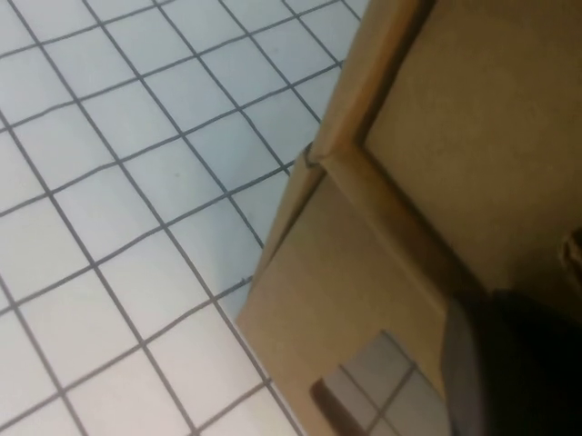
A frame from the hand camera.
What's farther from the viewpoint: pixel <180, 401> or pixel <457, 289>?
Pixel <180, 401>.

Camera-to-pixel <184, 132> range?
33.0 centimetres.

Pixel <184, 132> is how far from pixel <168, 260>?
8.4 centimetres.

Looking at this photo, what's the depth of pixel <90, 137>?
31.9 centimetres.

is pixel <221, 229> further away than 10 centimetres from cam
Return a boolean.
True

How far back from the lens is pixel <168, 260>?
29.0 centimetres.

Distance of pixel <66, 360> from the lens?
26.1 centimetres.

